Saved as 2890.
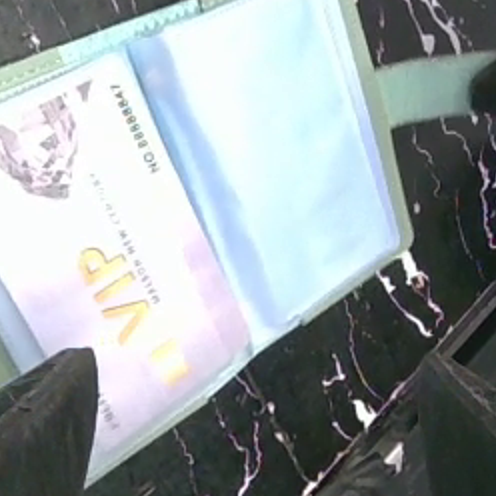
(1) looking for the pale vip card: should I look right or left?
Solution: left
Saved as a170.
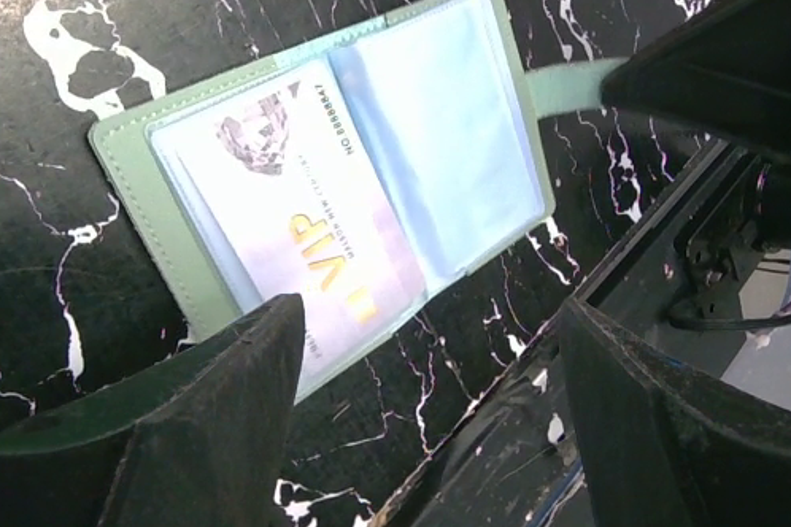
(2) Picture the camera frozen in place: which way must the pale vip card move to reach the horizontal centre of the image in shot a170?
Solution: right
